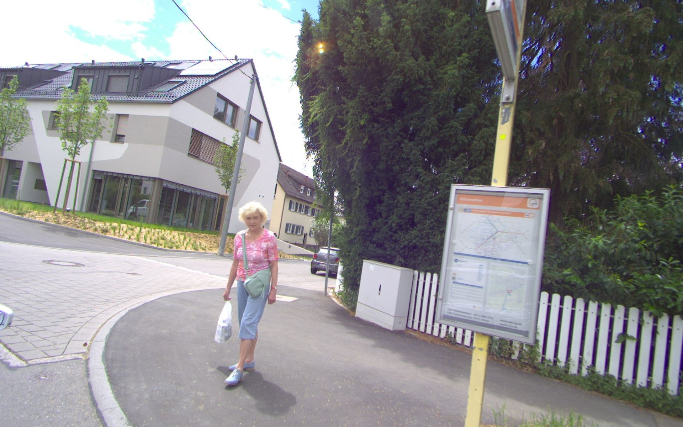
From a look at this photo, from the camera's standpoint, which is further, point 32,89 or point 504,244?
point 32,89

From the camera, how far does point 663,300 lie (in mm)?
4275

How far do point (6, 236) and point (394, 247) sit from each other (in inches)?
454

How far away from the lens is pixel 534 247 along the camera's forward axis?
2140 mm

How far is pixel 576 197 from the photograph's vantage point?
6.67 meters

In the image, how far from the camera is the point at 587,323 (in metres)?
5.24

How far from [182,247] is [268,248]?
14.6 m

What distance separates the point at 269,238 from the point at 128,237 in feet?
47.5

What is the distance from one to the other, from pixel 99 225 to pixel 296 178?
3815cm

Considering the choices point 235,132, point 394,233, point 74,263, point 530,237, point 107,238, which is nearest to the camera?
point 530,237

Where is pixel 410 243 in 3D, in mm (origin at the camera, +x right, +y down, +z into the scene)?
(1248, 362, 6513)

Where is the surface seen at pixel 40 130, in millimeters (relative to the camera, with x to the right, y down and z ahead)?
(-20779, -6153, 24103)

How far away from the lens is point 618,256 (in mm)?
4551

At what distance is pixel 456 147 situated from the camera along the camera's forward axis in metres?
5.96

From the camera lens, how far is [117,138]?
2194cm

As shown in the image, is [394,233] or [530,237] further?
[394,233]

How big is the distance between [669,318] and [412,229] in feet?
12.6

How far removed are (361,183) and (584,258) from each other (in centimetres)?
407

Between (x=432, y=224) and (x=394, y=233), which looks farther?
(x=394, y=233)

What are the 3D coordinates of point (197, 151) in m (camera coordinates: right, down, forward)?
(-9.53, -4.54, 23.04)

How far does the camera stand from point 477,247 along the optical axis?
2.29 m

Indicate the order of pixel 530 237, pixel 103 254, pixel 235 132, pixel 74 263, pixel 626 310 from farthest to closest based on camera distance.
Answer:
pixel 235 132 → pixel 103 254 → pixel 74 263 → pixel 626 310 → pixel 530 237

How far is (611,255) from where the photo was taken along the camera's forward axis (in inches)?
177
